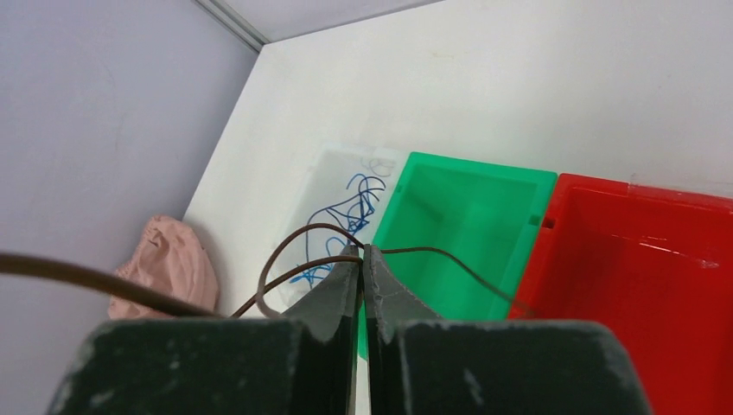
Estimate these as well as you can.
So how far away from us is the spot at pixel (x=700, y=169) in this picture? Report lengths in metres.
~0.261 m
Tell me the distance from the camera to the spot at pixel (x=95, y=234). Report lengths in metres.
~0.635 m
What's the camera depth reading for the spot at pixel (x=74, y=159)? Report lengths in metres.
~0.600 m
